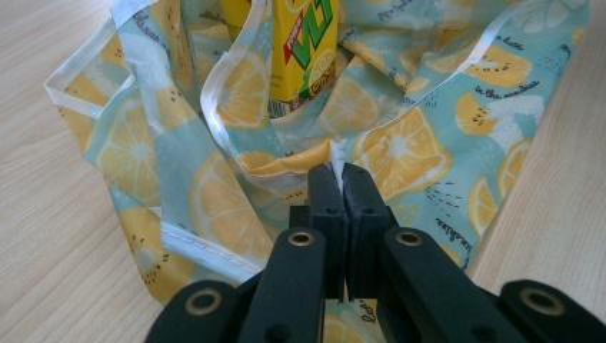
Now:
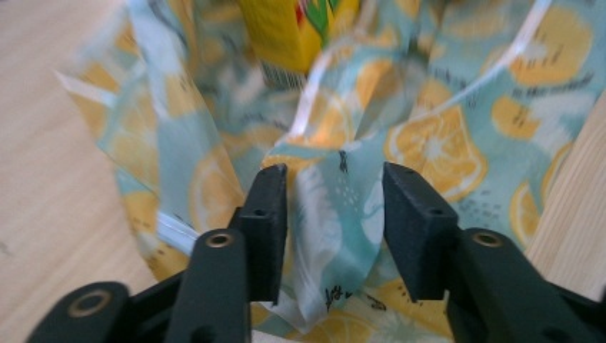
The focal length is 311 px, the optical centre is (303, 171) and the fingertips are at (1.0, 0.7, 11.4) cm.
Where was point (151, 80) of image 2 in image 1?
[142, 93]
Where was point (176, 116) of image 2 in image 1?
[170, 128]
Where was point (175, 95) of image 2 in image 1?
[166, 108]
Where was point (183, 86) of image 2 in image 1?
[174, 99]
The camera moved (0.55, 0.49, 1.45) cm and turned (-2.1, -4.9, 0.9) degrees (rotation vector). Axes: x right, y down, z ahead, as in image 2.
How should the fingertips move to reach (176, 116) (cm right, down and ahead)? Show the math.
Match in image 1: (170, 128)
Lens distortion: small
Without the rotation = (170, 128) rotated by (2.1, 4.9, -0.9) degrees = (199, 120)
Disparity in x = 199 - 176 = 23 px
Pixels from centre = 199 - 303 = -104 px
Depth = (focal length · move right - pixels from centre · move ahead) / disparity = (311 · 0.55 - (-104) · 1.45) / 23 = (171.05 - (-150.8)) / 23 = 321.85 / 23 = 14.0 cm
Right of the camera = (x - centre x) · depth / focal length = (176 - 303) · 14.0 / 311 = -5.7 cm
Down from the camera = (y - centre y) · depth / focal length = (116 - 171) · 14.0 / 311 = -2.5 cm
From the fingertips = (right, down, depth) - fingertips = (-5.7, -2.5, 14.0) - (1.0, 0.7, 11.4) = (-6.7, -3.2, 2.6) cm
Would closing now pinch that exact spot? no
